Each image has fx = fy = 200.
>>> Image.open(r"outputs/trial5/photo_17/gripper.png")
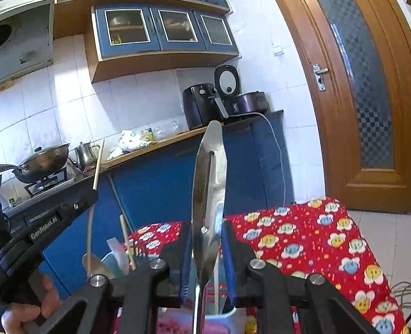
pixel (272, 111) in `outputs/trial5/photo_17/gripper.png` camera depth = 143.5 centimetres
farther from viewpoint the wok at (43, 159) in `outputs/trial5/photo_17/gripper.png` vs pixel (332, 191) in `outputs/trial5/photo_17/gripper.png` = pixel (332, 191) in `outputs/trial5/photo_17/gripper.png`
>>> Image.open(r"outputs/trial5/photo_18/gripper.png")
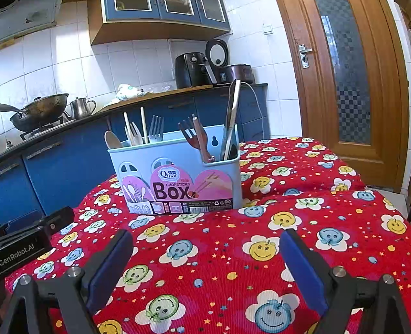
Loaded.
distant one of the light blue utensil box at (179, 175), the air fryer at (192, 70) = the air fryer
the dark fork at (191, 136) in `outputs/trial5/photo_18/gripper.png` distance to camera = 22.8 centimetres
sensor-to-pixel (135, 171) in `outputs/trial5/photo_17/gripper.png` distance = 73.4 centimetres
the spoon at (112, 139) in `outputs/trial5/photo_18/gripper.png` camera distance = 28.2 centimetres
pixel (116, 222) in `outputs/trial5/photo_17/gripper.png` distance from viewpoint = 68.6 centimetres
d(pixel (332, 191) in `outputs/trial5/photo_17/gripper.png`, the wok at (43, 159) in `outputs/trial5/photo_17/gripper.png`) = 171.8 centimetres
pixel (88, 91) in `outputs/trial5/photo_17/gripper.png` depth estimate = 102.8 centimetres
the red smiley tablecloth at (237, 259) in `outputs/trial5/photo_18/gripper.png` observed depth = 17.1 centimetres
